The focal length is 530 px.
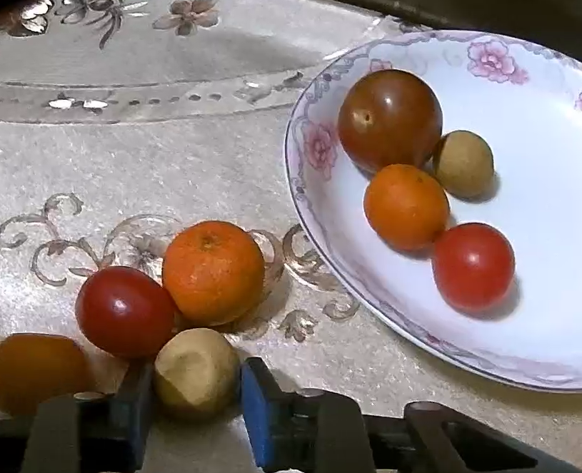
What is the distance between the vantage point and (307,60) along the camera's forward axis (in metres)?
0.275

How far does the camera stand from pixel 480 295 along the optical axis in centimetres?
16.2

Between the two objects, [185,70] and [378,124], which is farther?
[185,70]

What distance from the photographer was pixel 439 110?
0.194 meters

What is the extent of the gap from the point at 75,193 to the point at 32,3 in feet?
0.680

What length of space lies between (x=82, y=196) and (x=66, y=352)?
3.74 inches

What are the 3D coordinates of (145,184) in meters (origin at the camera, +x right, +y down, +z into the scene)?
(-0.063, -0.023, 0.223)

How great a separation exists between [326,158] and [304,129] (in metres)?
0.014

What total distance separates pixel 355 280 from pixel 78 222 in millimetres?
122

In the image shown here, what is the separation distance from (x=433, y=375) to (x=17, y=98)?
0.253m

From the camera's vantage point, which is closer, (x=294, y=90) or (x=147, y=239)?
(x=147, y=239)

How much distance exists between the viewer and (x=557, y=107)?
9.19 inches

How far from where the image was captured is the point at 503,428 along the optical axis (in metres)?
0.157

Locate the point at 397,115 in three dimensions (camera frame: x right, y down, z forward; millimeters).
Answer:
(40, -44, 188)

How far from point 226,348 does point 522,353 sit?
0.316 feet

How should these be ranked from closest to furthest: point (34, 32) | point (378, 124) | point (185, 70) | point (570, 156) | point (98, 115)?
1. point (378, 124)
2. point (570, 156)
3. point (98, 115)
4. point (185, 70)
5. point (34, 32)

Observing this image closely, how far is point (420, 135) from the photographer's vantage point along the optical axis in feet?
0.623

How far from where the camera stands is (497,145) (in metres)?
0.227

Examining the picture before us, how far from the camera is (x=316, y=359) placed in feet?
0.574

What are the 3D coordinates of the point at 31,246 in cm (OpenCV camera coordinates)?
(-10.7, 0.4, 20.1)

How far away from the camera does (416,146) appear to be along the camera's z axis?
0.627ft

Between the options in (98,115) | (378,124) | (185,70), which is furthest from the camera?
(185,70)

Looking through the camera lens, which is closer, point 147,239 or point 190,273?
point 190,273
